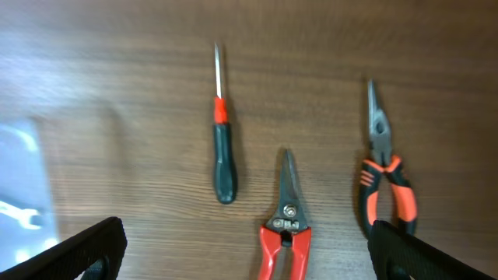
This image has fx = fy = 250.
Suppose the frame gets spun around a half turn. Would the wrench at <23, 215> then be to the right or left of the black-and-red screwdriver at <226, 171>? right
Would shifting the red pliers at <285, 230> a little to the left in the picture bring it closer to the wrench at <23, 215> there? yes
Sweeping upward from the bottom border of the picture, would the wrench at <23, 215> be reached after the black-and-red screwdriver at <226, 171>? no
